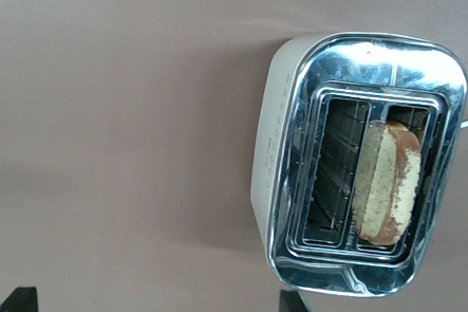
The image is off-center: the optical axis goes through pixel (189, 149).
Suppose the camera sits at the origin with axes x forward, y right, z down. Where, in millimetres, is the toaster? 349, 126, -56
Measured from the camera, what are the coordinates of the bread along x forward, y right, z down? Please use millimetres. 335, 163, 18
